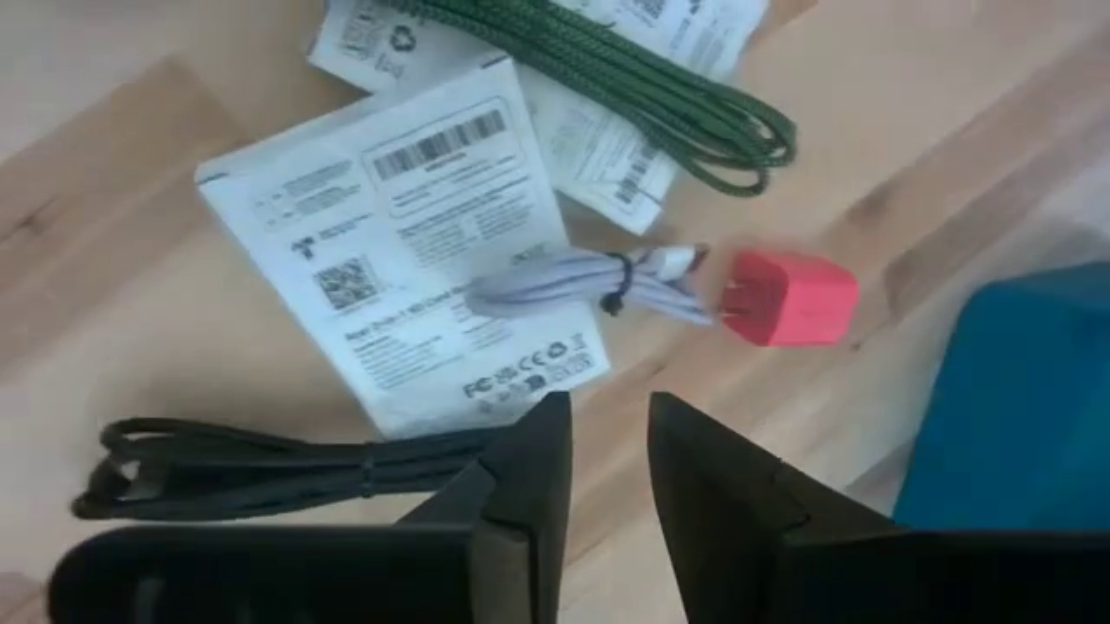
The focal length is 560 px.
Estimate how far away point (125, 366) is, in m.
0.170
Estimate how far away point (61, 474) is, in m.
0.176
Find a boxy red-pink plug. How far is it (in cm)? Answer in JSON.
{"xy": [790, 299], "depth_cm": 21.0}
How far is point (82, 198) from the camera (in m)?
0.150
